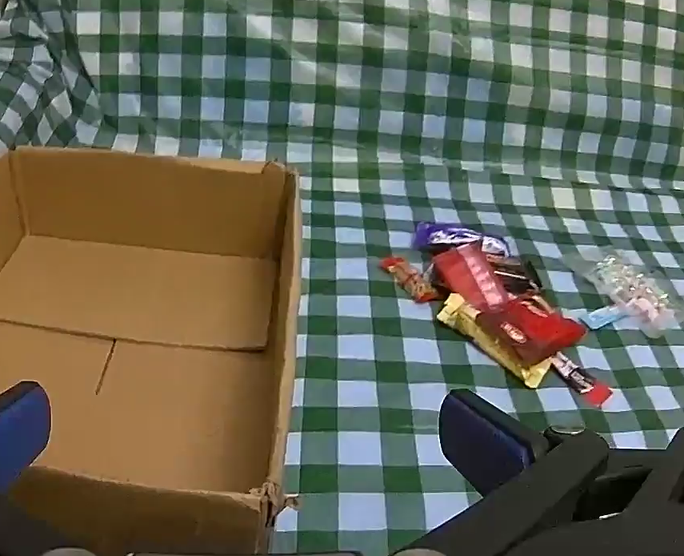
Input: which is nearer, the spot at (414, 115) or the spot at (17, 276)
Output: The spot at (17, 276).
Input: Which is farther away in this picture, the spot at (454, 205) or the spot at (590, 529)?
Output: The spot at (454, 205).
Input: I'd like to know which is nearer the camera: the spot at (173, 254) or the spot at (591, 115).
Output: The spot at (173, 254).
Input: Can you measure the spot at (328, 78) to the spot at (454, 205)? Use centimeters.
Output: 23.7 centimeters.
